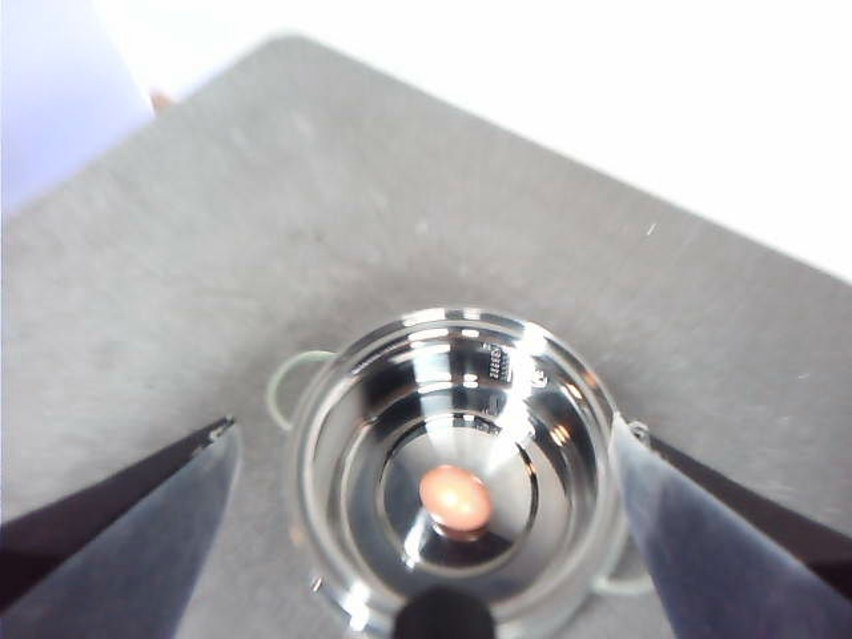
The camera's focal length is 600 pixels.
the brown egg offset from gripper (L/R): 1.5 cm to the right
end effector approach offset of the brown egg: 26.9 cm
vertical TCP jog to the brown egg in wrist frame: 22.5 cm down
